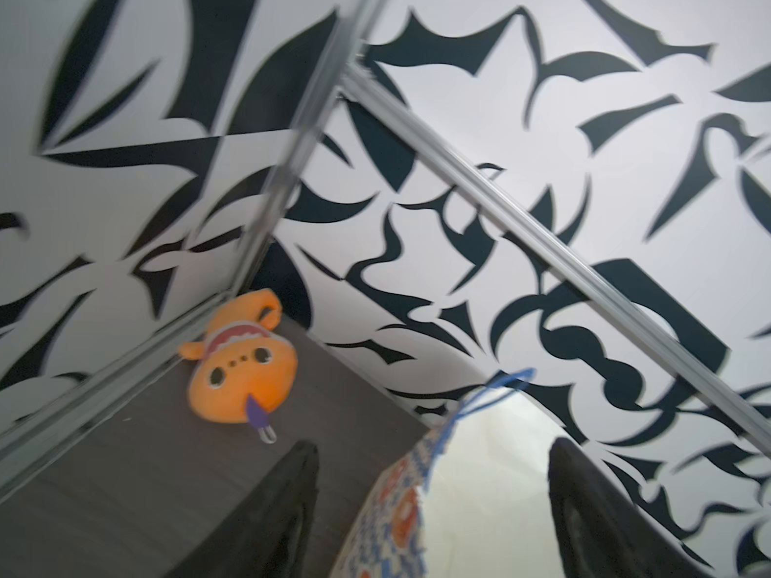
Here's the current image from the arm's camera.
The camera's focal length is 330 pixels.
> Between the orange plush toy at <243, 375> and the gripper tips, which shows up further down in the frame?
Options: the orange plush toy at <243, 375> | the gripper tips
the gripper tips
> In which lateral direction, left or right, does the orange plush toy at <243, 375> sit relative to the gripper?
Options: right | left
left
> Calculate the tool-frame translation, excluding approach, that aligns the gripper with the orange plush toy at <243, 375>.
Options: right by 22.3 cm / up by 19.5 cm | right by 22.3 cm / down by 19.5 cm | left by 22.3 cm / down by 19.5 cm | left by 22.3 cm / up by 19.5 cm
left by 22.3 cm / down by 19.5 cm
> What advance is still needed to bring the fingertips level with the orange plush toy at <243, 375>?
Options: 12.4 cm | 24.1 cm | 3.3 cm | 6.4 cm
24.1 cm
